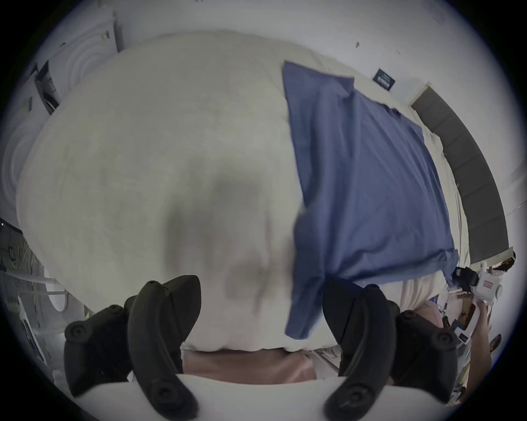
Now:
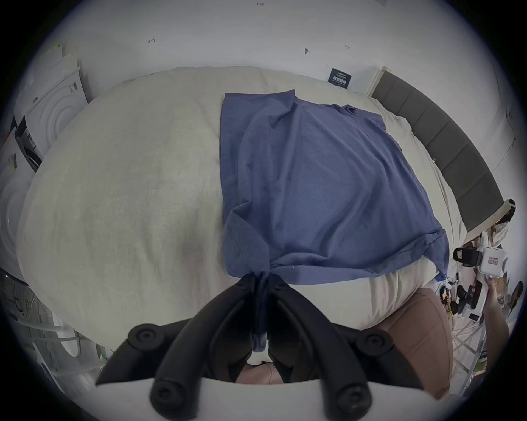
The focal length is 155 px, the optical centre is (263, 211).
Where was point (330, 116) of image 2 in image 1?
[381, 113]
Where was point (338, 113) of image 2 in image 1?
[387, 114]
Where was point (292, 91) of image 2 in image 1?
[352, 78]
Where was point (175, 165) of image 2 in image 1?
[237, 111]
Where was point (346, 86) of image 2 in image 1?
[388, 90]
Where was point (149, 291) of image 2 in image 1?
[185, 253]
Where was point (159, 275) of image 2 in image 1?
[205, 233]
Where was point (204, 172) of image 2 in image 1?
[272, 126]
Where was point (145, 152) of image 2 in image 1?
[196, 92]
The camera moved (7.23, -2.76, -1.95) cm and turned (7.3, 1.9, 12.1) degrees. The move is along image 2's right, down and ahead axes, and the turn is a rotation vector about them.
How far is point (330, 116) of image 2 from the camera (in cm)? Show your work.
Match in image 1: (381, 113)
Lens distortion: too large to triangulate
Depth by eye ≈ 36.0 cm
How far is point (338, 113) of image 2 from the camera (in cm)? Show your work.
Match in image 1: (387, 114)
Lens distortion: too large to triangulate
Depth by eye ≈ 38.3 cm
